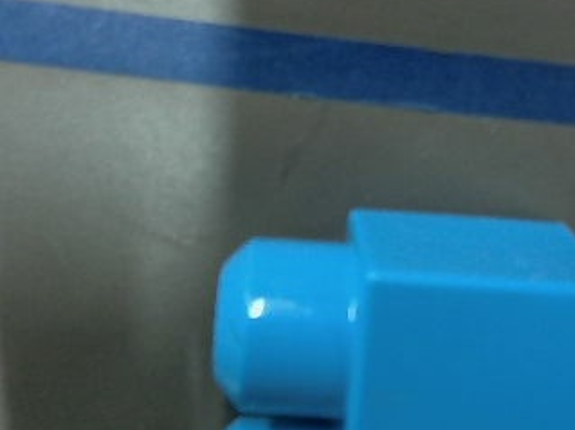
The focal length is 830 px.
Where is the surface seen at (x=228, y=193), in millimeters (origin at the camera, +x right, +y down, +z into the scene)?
(-10, -4, 144)

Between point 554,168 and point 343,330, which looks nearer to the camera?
point 343,330

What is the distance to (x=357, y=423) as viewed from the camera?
0.380 ft

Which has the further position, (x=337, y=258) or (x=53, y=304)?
(x=53, y=304)

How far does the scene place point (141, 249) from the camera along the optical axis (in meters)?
0.147

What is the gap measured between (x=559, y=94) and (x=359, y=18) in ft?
0.121

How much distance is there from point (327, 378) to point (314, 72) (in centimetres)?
5.1

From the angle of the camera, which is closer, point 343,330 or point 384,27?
point 343,330

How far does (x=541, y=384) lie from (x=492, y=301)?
0.57 inches

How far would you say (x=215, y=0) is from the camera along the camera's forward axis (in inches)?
5.30

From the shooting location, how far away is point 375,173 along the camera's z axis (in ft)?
0.471

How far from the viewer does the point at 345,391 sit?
11.8 centimetres

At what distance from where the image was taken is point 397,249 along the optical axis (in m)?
0.120

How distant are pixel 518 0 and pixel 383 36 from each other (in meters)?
0.023

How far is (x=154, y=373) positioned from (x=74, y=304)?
0.019 meters

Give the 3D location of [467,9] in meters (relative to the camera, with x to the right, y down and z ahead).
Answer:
(0.030, -0.034, 0.135)

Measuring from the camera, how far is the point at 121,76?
0.138 m

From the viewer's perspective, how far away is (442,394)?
0.114 m

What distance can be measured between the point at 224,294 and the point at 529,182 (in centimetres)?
5.9

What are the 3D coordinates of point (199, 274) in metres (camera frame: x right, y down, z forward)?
(-0.016, 0.010, 0.149)

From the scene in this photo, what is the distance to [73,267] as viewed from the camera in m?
0.148
